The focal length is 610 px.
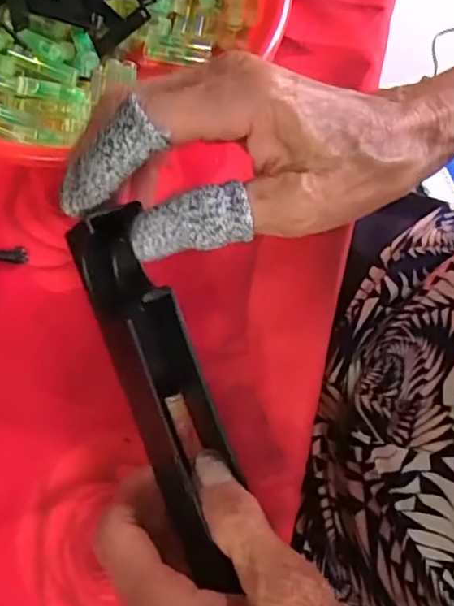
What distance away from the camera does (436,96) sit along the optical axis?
24.9cm

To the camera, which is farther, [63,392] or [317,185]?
[63,392]

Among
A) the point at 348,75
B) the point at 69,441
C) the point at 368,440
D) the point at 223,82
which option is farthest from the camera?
the point at 348,75

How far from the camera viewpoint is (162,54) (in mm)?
360

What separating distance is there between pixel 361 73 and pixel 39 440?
0.28m

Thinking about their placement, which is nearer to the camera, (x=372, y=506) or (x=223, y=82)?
(x=223, y=82)

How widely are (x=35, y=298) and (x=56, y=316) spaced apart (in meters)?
0.02

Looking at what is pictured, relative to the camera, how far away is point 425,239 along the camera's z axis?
16.65 inches

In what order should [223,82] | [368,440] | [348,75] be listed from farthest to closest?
[348,75] > [368,440] > [223,82]

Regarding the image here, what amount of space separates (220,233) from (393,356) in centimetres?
16.7

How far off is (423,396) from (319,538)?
11.7 cm

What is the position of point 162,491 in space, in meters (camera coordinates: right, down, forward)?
(-0.027, 0.078, 0.259)

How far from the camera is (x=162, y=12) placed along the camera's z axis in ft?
1.16

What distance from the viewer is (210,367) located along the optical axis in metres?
0.31

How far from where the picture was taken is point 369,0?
382mm

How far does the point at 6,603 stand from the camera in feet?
0.93

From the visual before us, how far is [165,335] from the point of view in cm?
25.6

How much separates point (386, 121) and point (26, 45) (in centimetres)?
20.7

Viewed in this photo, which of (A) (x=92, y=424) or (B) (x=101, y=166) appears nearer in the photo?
(B) (x=101, y=166)

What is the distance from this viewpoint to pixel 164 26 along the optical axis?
1.168 feet

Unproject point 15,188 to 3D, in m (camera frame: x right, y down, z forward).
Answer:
(-0.123, -0.067, 0.346)

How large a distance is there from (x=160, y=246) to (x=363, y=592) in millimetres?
235

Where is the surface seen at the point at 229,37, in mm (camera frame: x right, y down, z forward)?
(2, -161, 363)
